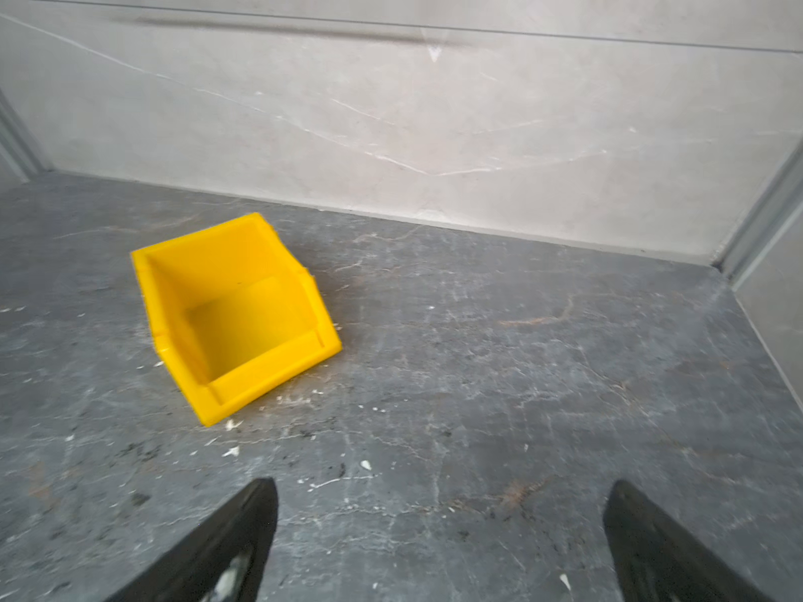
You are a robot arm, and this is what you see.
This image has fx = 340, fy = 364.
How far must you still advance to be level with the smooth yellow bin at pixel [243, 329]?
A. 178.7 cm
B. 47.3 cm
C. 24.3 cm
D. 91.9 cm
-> C
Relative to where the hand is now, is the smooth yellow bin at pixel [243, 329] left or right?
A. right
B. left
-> B
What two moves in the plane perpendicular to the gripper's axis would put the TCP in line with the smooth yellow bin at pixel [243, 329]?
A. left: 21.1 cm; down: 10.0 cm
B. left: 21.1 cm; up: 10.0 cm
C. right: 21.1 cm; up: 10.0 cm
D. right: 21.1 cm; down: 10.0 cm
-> A
